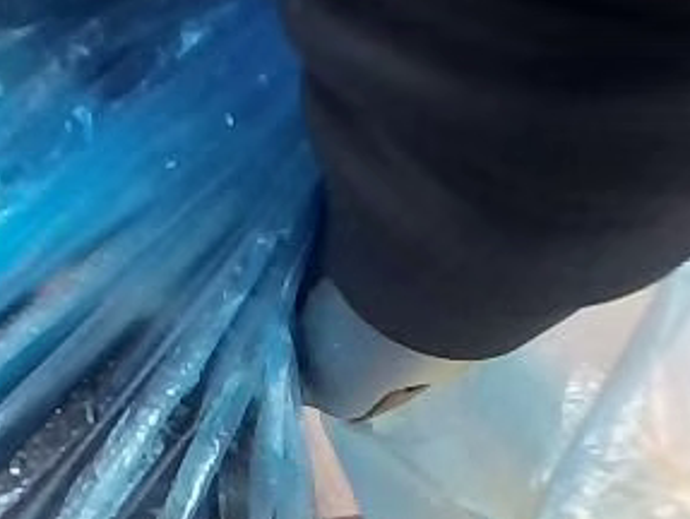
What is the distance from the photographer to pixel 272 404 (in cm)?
8.7

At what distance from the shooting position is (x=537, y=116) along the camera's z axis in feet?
0.193

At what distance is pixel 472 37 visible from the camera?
0.185 ft

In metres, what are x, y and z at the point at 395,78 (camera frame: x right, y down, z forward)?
(0.004, -0.015, 0.062)

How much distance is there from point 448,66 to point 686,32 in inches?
0.65

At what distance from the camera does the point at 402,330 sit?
80 millimetres

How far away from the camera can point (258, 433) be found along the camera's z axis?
3.40 inches

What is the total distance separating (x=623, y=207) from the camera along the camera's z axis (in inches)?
2.83

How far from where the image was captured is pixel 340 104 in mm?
69

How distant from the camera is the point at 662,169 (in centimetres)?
6.9

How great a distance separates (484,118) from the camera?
0.060 metres

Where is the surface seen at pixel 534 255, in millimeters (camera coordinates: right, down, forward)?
(18, 0, 74)

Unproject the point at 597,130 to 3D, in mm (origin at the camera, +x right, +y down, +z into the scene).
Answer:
(20, -10, 60)
